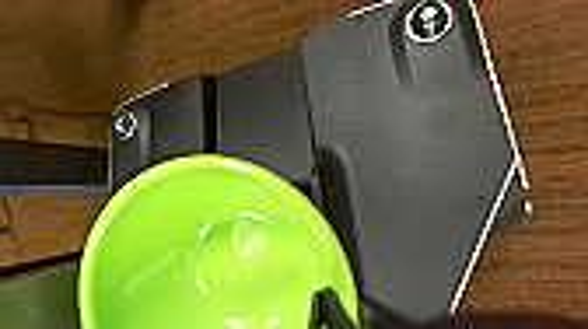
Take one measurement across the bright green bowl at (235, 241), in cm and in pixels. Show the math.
Real span ≈ 11.4 cm
Opposite edges: (89, 241), (337, 241)
Apparent span = 337 − 89 = 248 px
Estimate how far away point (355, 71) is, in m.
0.436
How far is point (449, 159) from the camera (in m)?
0.371
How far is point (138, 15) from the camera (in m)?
0.946
